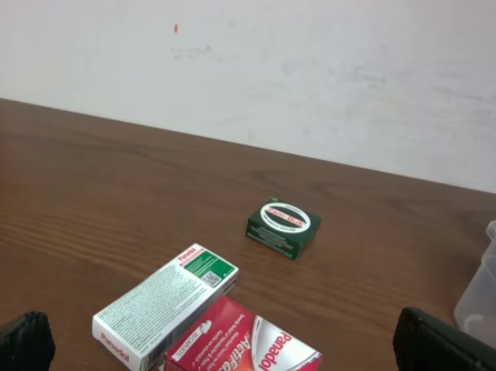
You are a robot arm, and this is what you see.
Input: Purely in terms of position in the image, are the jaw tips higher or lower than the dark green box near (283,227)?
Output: In the image, the jaw tips appear lower than the dark green box near (283,227).
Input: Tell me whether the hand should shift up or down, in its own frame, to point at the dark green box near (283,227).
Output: Move the gripper down.
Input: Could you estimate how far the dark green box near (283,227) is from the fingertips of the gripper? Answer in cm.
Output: Close to 29.7 cm.
